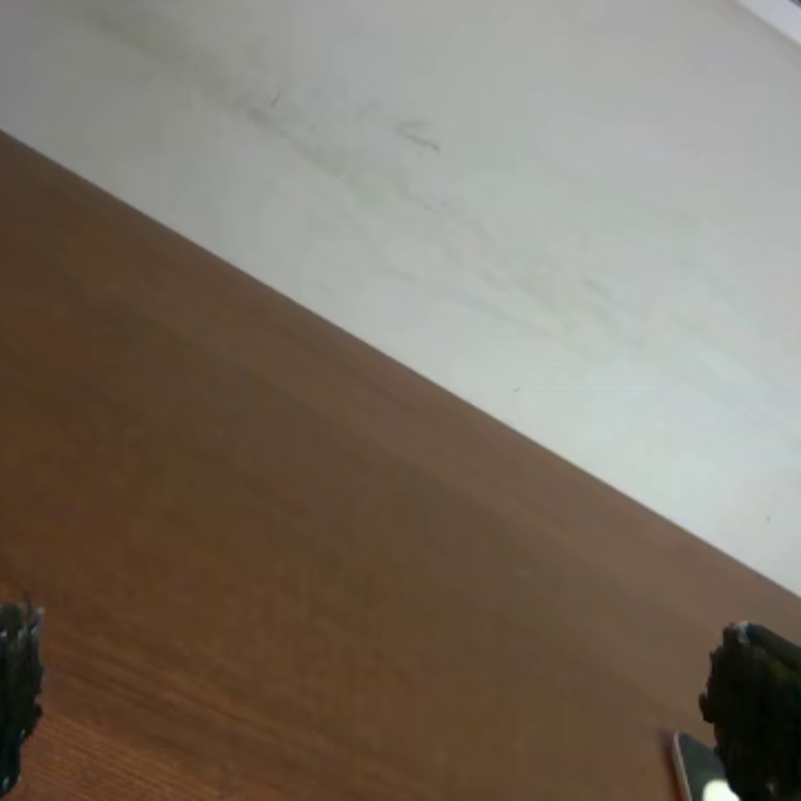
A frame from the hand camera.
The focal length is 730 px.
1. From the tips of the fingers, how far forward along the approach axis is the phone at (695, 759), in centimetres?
20.5 centimetres
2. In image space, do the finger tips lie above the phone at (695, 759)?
yes
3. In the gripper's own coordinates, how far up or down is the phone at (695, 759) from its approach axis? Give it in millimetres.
down: 287 millimetres
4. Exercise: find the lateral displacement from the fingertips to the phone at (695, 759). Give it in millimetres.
right: 174 millimetres
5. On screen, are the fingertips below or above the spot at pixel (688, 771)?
above
